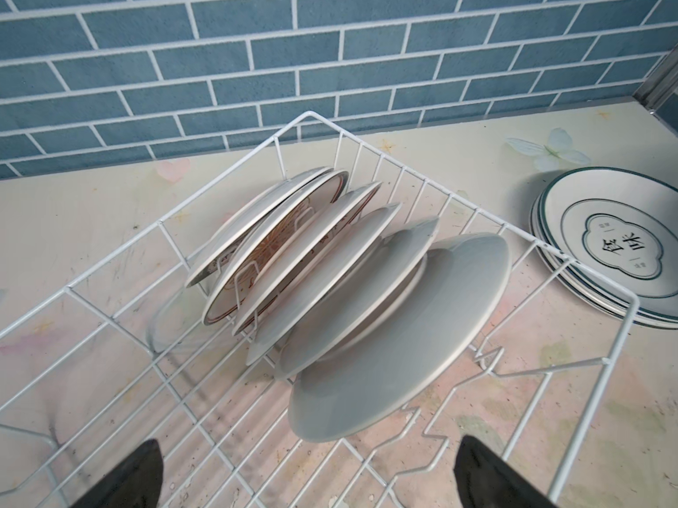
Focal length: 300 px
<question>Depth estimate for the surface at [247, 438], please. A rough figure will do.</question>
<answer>~264 millimeters</answer>
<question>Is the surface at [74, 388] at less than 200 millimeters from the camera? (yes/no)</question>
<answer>No</answer>
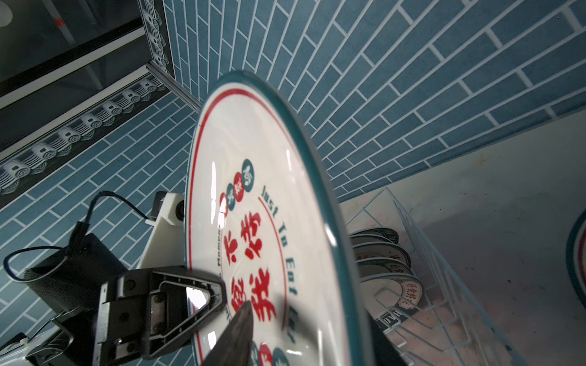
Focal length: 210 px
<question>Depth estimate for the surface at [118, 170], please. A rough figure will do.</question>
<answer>~735 millimeters</answer>
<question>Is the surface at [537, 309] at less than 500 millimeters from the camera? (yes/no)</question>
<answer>Yes</answer>
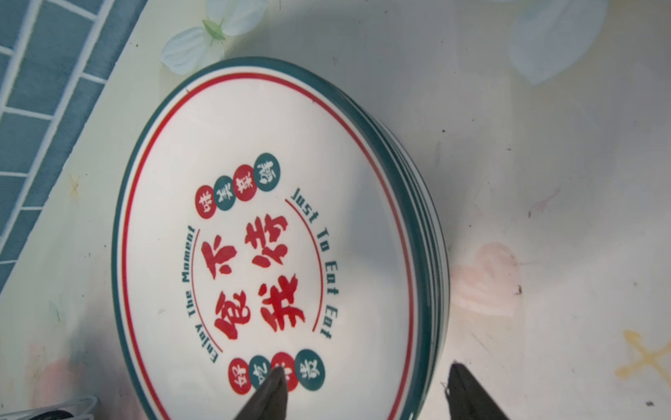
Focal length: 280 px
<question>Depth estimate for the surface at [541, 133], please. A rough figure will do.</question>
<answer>~121 millimeters</answer>
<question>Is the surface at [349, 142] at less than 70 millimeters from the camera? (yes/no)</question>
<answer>No</answer>
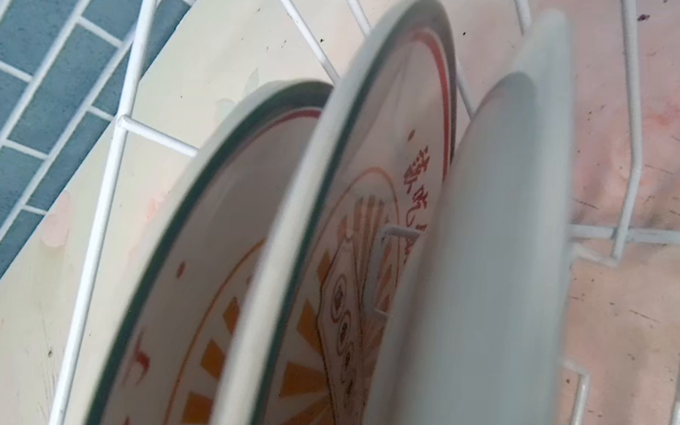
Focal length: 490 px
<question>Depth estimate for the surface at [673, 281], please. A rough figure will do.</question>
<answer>~168 millimeters</answer>
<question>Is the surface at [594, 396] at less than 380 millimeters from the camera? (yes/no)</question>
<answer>Yes</answer>
